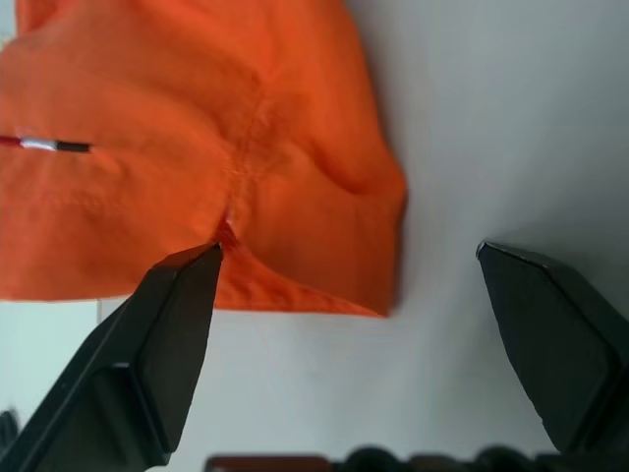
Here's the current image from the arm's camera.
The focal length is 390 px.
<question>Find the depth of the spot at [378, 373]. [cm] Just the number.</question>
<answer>11.0</answer>
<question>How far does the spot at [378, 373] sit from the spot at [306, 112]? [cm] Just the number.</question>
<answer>8.0</answer>
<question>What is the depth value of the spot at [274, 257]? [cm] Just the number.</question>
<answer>11.2</answer>
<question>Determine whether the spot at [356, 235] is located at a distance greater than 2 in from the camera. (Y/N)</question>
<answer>Y</answer>
